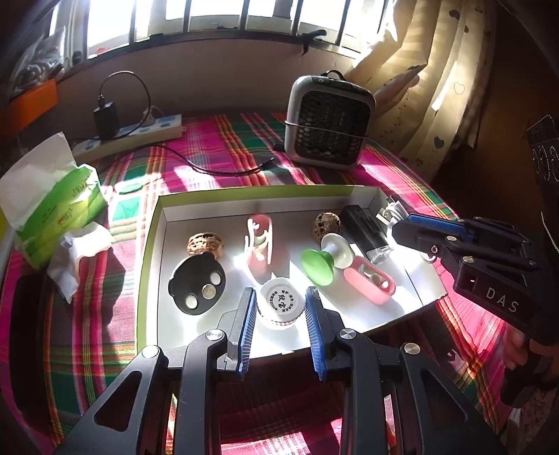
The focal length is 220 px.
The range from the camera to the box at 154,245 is 15.6 cm.
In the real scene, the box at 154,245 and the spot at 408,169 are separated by 46.3 cm, point to point.
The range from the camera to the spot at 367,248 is 19.5 cm.
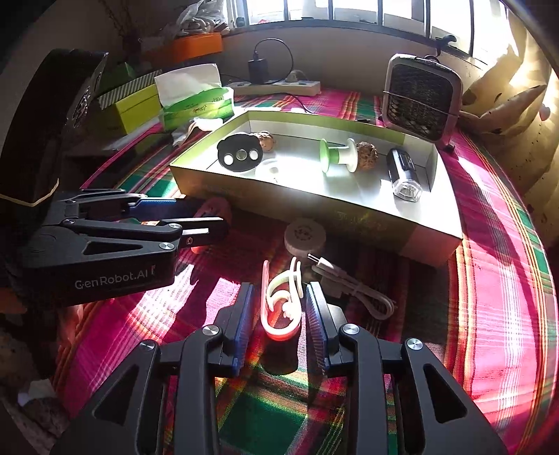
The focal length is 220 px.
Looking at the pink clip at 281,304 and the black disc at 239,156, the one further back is the black disc.
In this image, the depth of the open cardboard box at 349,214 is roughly 12.8 cm.
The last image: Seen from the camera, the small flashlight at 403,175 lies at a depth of 16.4 cm.
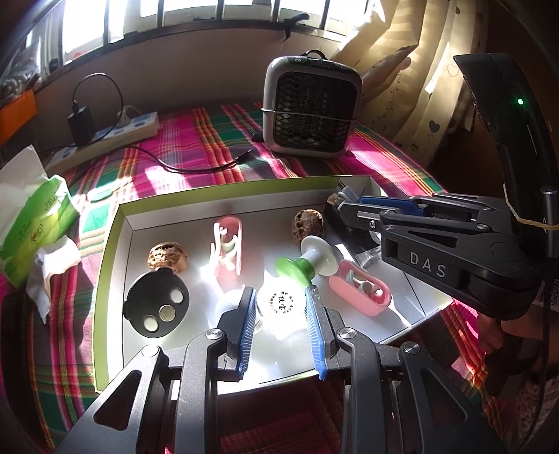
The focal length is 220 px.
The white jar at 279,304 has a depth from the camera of 10.9 cm.
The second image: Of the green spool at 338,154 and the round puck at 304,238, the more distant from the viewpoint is the green spool.
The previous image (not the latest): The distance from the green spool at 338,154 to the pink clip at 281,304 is 13.8 cm.
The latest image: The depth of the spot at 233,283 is 15.1 cm.
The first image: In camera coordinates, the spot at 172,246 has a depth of 18.0 cm.
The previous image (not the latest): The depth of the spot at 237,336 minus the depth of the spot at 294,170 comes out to -13.1 cm.
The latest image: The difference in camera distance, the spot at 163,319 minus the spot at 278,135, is -13.3 cm.
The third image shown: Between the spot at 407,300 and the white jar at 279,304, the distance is 11.9 cm.
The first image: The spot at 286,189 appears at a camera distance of 20.5 cm.
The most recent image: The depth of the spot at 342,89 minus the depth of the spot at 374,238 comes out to 3.1 cm.
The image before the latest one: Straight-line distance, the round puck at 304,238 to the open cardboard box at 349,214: 3.2 cm.
